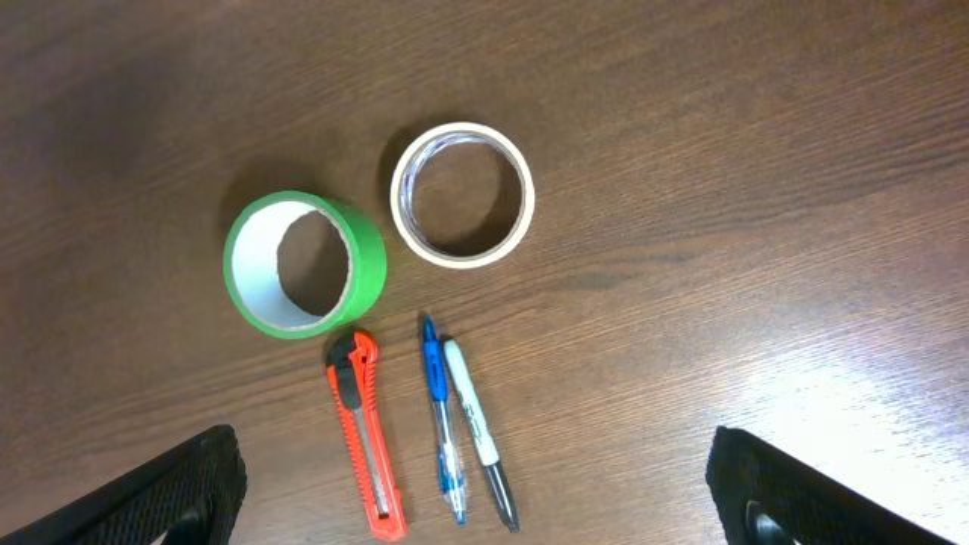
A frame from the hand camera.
Prompt: What side-to-side motion aligns the claw with the black cap @ (501, 495)? I need it in centimeters. Count left as positive.
Response: -1.4

Prompt: How far forward is the blue pen @ (436, 412), measured from the fingertips along where the gripper points? I need it in centimeters.
Response: 19.2

Prompt: Determine the axial distance between the fingertips and the green tape roll @ (305, 262). I need it in centimeters.
Response: 24.7

Prompt: Exercise: find the lateral displacement from the fingertips to the orange box cutter @ (367, 436). I need it in centimeters. Use signs: + is left.
Response: +8.1

Prompt: Sideways distance, fingertips to the blue pen @ (436, 412)? I need it in centimeters. Positive means left.
Response: +3.1

Prompt: How far should the hand move laterally to line up with the white tape roll @ (462, 194)? I need it in centimeters. Positive means left.
Response: +1.4

Prompt: For alignment with the green tape roll @ (305, 262), what lateral step should the arm take? I need it in centimeters. Count left as positive.
Response: +12.6

Prompt: Compute the distance along the gripper's forward axis from the finger tips to the white tape roll @ (462, 194). I need it in centimeters.
Response: 25.1

